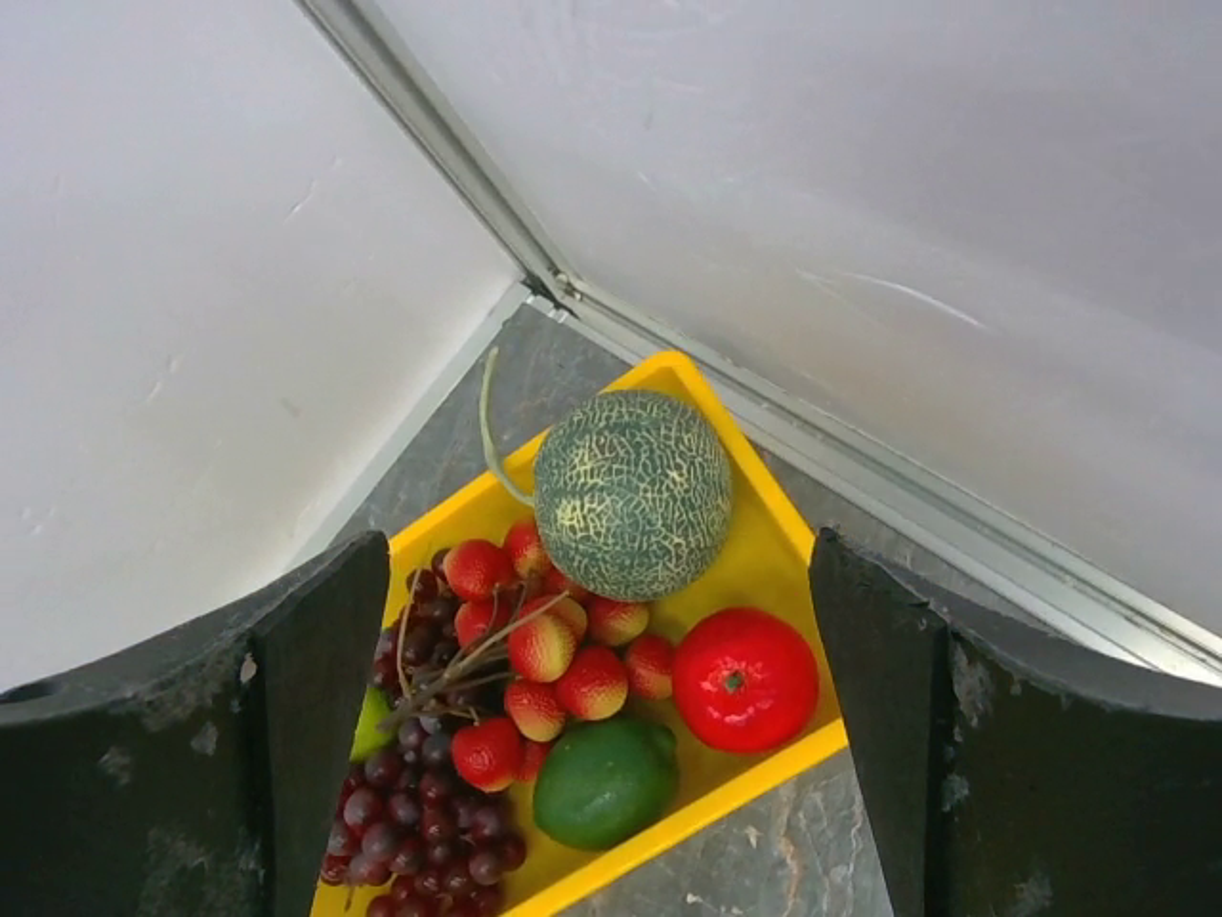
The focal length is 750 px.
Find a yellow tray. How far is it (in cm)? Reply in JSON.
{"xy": [760, 564], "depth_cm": 45.3}
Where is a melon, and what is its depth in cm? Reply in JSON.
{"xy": [634, 482], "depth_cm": 37.8}
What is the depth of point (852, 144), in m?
0.249
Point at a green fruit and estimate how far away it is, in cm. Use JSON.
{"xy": [608, 778], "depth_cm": 38.4}
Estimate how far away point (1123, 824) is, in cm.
6.1
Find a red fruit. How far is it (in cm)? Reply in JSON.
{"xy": [745, 673], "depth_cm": 36.8}
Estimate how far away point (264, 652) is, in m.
0.096
